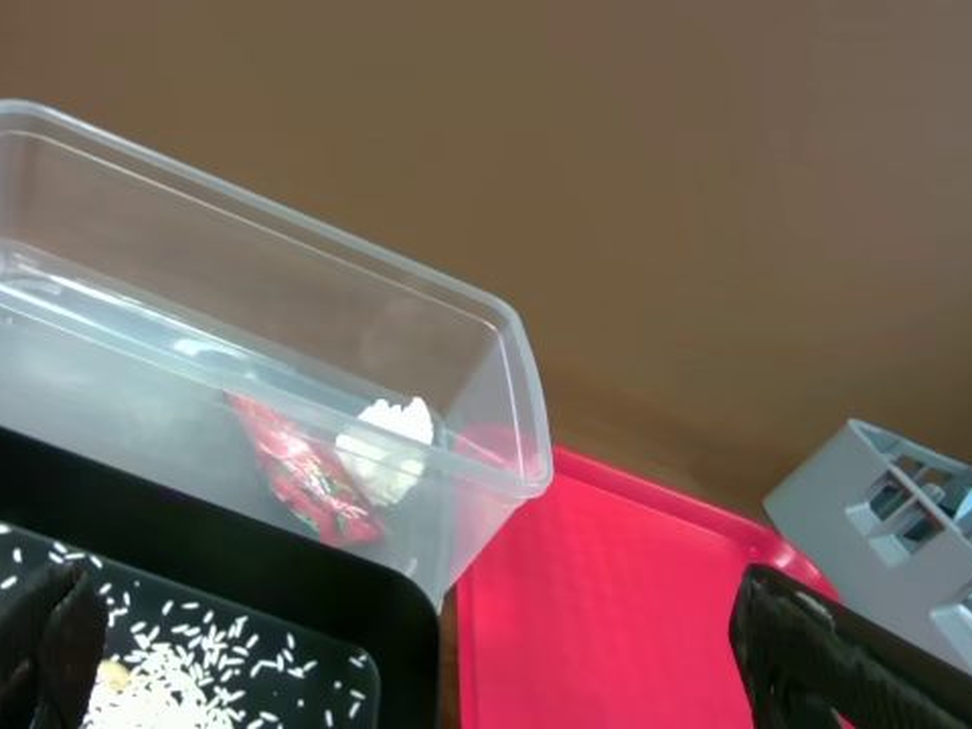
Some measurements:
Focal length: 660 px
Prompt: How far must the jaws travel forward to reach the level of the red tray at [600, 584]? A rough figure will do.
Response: Approximately 9 inches.

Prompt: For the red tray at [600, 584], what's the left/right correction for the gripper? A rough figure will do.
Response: 4 inches right.

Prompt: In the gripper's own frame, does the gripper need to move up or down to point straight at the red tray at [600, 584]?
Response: Down.

